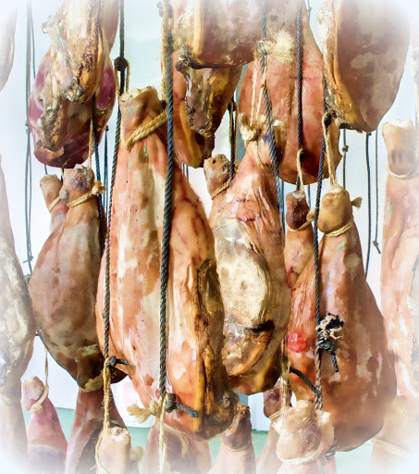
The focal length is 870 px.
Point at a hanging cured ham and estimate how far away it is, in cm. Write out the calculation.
Position in the image: (183, 281)
Opposite edges: (130, 93), (191, 431)
Size in the image = √((191 − 130)² + (431 − 93)²) = 343 px
Physical size ≈ 63.0 cm
Distance from the camera = focal length × physical size / size in the image = 870 × 63.0 / 343 = 159.8 cm
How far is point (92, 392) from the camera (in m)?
2.060
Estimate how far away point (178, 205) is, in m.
1.558
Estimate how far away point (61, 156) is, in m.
2.126
